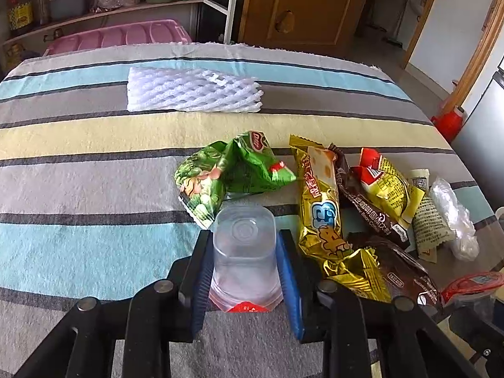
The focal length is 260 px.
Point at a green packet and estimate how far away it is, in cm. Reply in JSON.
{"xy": [241, 167], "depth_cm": 14.0}
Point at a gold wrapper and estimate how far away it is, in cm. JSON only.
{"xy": [355, 269], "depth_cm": 10.3}
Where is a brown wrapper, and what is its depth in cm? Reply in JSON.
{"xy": [348, 184], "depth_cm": 16.3}
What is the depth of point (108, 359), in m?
0.051
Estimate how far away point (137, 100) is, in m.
0.184
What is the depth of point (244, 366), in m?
0.095
